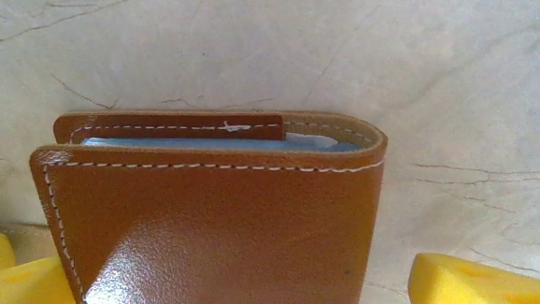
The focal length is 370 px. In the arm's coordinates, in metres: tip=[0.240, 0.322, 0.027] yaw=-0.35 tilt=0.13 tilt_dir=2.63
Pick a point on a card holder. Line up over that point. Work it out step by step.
Card holder: pixel (221, 256)
Going straight down, the gripper lands at: (242, 274)
Offset right in the picture ≈ -0.004 m
Offset up in the picture ≈ 0.013 m
Picture right, in the arm's axes = (cos(yaw), sin(yaw)) = (cos(-0.35), sin(-0.35)) = (0.939, -0.343)
Picture up, in the arm's axes = (-sin(yaw), cos(yaw)) = (0.343, 0.939)
Move = offset right × picture right + offset up × picture up = -0.004 × (0.939, -0.343) + 0.013 × (0.343, 0.939) = (0.001, 0.014) m
New position = tip + move = (0.240, 0.322) + (0.001, 0.014) = (0.241, 0.336) m
Distance to move = √(0.001² + 0.014²) = 0.014 m
Already lined up (within 0.02 m)? 0.014 < 0.02, so yes
